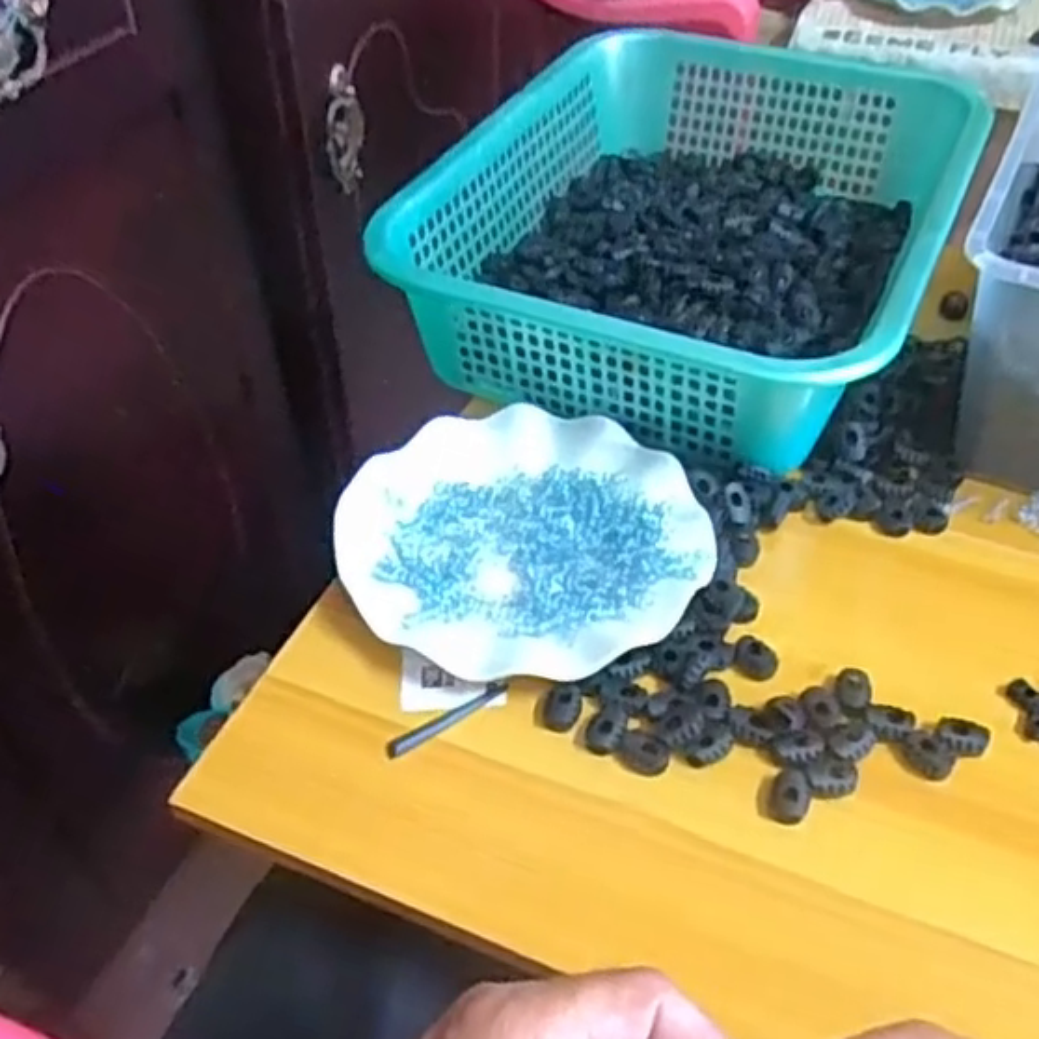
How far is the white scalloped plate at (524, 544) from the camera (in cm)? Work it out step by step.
Edges: (333, 542), (716, 542)
Physical size: about 19.9 cm
Apparent size = 716 - 333 = 383 px
Focal length: about 1080 px
Depth = focal length * physical size / apparent size = 1080 * 19.9 / 383 = 56.1 cm
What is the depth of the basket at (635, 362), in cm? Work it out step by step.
Edges: (383, 206), (902, 347)
Physical size: about 35.1 cm
Apparent size = sqrt((902 - 383)^2 + (347 - 206)^2) = 538 px
Depth = focal length * physical size / apparent size = 1080 * 35.1 / 538 = 70.5 cm
